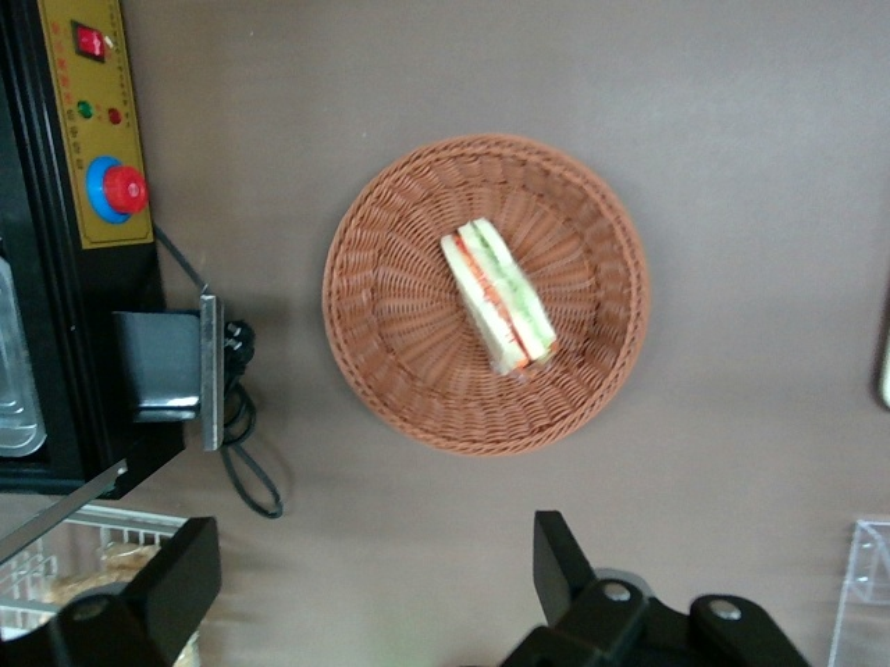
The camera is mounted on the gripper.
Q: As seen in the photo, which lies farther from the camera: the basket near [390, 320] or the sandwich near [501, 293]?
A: The basket lies farther out.
